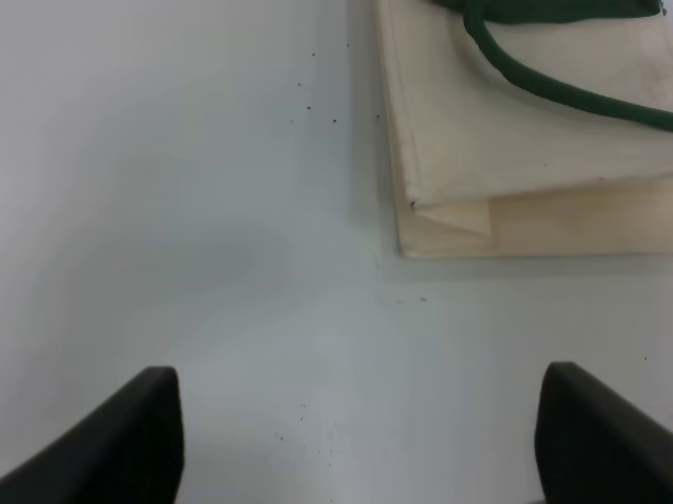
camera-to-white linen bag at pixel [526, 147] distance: 35.7 centimetres
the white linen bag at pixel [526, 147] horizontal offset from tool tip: 10.1 centimetres right
